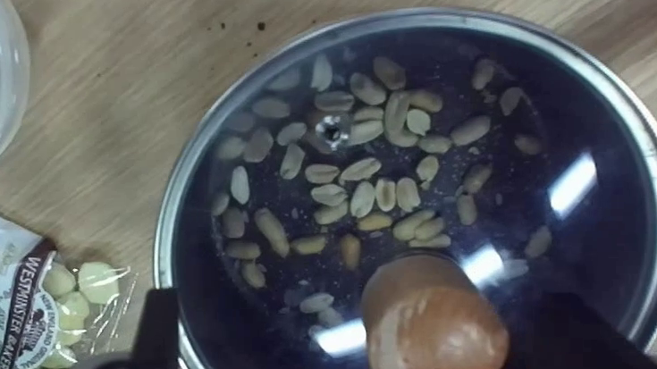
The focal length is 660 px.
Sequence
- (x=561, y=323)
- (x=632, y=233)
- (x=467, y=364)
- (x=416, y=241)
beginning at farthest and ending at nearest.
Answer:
(x=416, y=241), (x=632, y=233), (x=467, y=364), (x=561, y=323)

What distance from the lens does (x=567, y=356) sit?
0.149 meters

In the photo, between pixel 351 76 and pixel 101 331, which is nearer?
pixel 351 76

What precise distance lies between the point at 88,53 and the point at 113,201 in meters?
0.068

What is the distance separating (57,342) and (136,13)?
0.519 feet

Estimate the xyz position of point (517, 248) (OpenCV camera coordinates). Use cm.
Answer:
(8.3, 2.9, 30.7)

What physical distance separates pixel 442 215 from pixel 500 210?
0.99 inches

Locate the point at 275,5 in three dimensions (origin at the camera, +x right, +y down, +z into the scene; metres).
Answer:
(-0.022, -0.074, 0.278)

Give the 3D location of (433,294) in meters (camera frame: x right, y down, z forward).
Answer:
(0.027, 0.028, 0.172)

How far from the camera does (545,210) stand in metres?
0.301

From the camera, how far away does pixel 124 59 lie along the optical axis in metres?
0.280

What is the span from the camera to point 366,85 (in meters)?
0.277

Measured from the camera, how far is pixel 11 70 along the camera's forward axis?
21.9 cm

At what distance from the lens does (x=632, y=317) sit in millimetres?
228

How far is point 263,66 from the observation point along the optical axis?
0.204 metres

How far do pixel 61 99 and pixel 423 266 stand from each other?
0.182 metres

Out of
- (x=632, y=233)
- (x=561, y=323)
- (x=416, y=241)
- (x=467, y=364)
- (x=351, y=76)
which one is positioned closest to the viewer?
(x=561, y=323)

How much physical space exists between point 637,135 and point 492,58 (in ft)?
0.269

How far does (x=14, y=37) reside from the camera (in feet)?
0.725

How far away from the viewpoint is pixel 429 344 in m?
0.171

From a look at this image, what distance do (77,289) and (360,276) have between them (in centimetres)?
13.5

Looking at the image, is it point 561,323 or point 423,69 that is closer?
point 561,323

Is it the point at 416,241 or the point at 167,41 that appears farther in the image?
the point at 416,241
